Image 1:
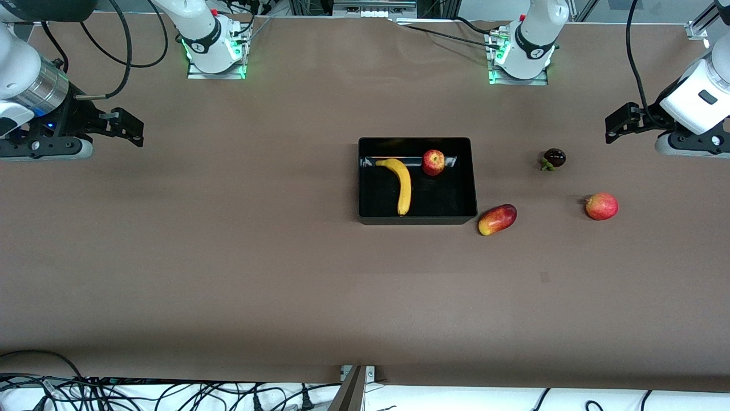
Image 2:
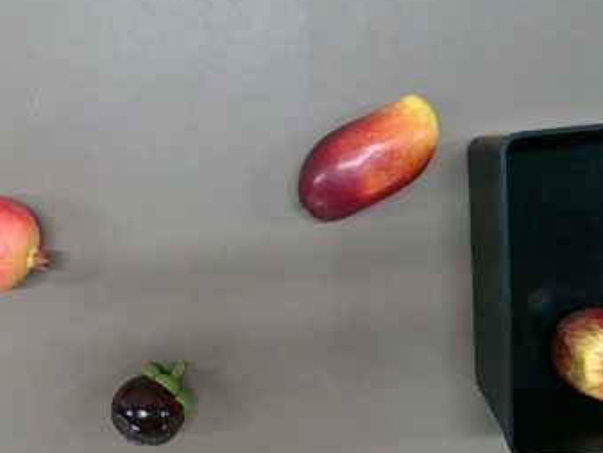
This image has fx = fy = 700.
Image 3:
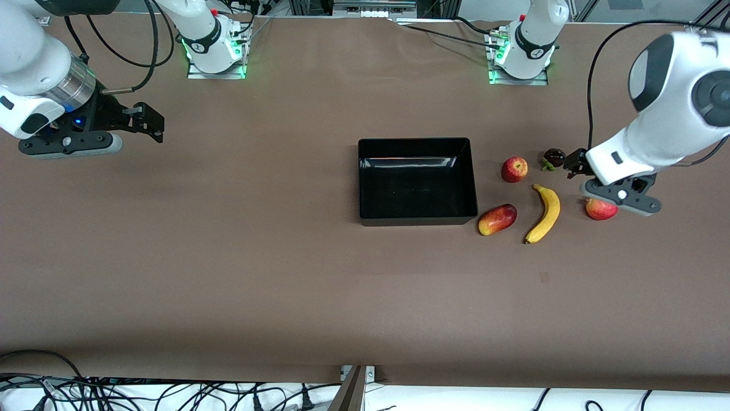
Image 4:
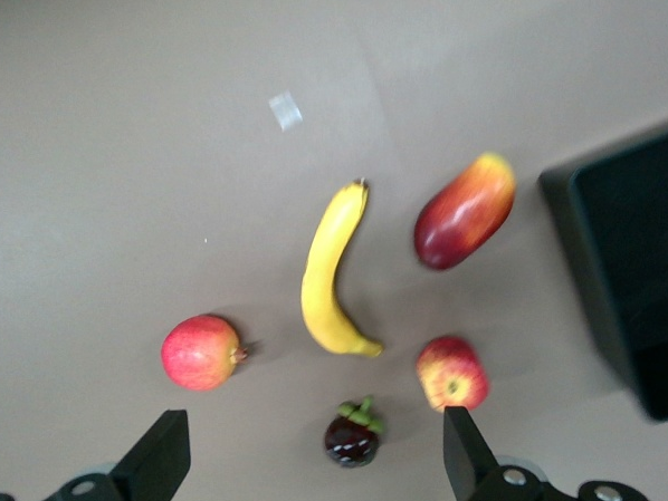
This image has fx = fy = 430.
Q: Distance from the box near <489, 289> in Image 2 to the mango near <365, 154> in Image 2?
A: That's roughly 5.6 inches.
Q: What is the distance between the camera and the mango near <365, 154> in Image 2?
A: I'd say 20.5 inches.
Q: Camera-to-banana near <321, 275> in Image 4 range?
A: Roughly 17.1 inches.
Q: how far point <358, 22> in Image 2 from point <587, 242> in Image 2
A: Estimated: 10.3 inches.
